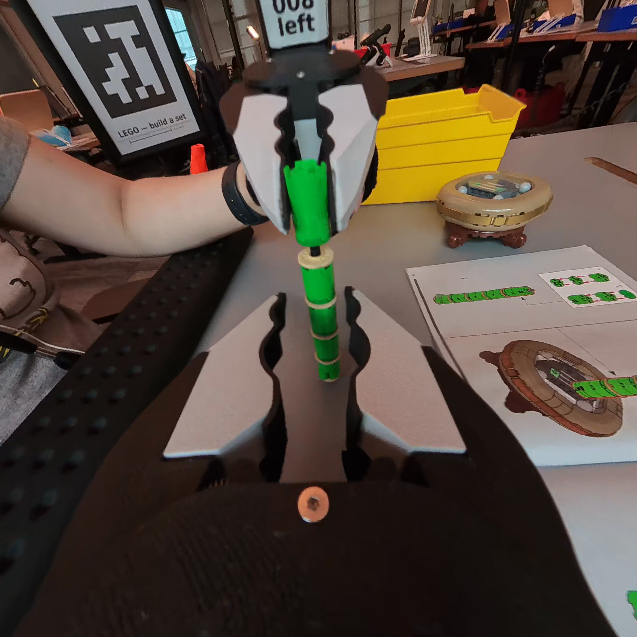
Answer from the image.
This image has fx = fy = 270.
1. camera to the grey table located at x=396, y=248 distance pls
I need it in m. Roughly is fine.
I'd say 0.32 meters.
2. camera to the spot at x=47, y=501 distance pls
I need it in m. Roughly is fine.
I'd say 0.15 meters.
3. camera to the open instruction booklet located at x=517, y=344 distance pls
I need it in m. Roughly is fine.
I'd say 0.19 meters.
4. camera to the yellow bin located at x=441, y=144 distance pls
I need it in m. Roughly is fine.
I'd say 0.34 meters.
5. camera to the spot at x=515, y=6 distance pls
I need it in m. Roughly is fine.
I'd say 4.01 meters.
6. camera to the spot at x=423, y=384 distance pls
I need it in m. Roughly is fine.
I'd say 0.08 meters.
